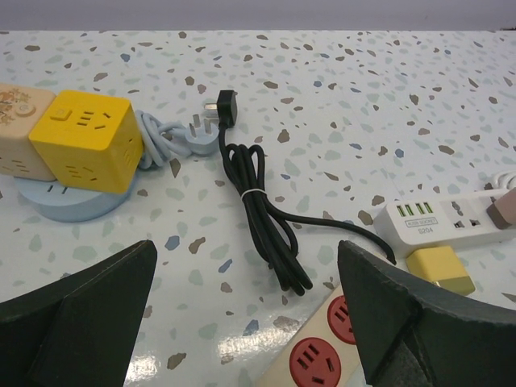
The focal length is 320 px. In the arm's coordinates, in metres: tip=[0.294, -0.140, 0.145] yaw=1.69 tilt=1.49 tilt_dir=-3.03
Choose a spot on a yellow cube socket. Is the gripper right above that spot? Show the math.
Yellow cube socket: at (85, 137)
Going straight down, the gripper lands at: (234, 325)
Error right in the image ≈ -0.121 m
Error up in the image ≈ 0.107 m
Image right, in the arm's axes = (cos(yaw), sin(yaw)) = (cos(1.69), sin(1.69)) = (-0.119, 0.993)
Image up, in the arm's axes = (-sin(yaw), cos(yaw)) = (-0.993, -0.119)
Move = error right * image right + error up * image up = -0.121 * (-0.119, 0.993) + 0.107 * (-0.993, -0.119) = (-0.092, -0.133) m
Target = tip + move = (0.294, -0.140) + (-0.092, -0.133) = (0.202, -0.273) m
Length of the move = sqrt((-0.092)^2 + (-0.133)^2) = 0.162 m
Lined up (within 0.02 m)? 0.162 >= 0.02, so no
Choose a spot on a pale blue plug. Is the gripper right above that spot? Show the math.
Pale blue plug: at (201, 139)
Going straight down, the gripper lands at: (234, 325)
Error right in the image ≈ -0.045 m
Error up in the image ≈ 0.181 m
Image right, in the arm's axes = (cos(yaw), sin(yaw)) = (cos(1.69), sin(1.69)) = (-0.119, 0.993)
Image up, in the arm's axes = (-sin(yaw), cos(yaw)) = (-0.993, -0.119)
Move = error right * image right + error up * image up = -0.045 * (-0.119, 0.993) + 0.181 * (-0.993, -0.119) = (-0.174, -0.066) m
Target = tip + move = (0.294, -0.140) + (-0.174, -0.066) = (0.120, -0.206) m
Length of the move = sqrt((-0.174)^2 + (-0.066)^2) = 0.186 m
Lined up (within 0.02 m)? 0.186 >= 0.02, so no
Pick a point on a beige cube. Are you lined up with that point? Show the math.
Beige cube: at (16, 129)
Going straight down, the gripper lands at: (234, 325)
Error right in the image ≈ -0.171 m
Error up in the image ≈ 0.110 m
Image right, in the arm's axes = (cos(yaw), sin(yaw)) = (cos(1.69), sin(1.69)) = (-0.119, 0.993)
Image up, in the arm's axes = (-sin(yaw), cos(yaw)) = (-0.993, -0.119)
Move = error right * image right + error up * image up = -0.171 * (-0.119, 0.993) + 0.110 * (-0.993, -0.119) = (-0.089, -0.183) m
Target = tip + move = (0.294, -0.140) + (-0.089, -0.183) = (0.205, -0.323) m
Length of the move = sqrt((-0.089)^2 + (-0.183)^2) = 0.203 m
Lined up (within 0.02 m)? 0.203 >= 0.02, so no
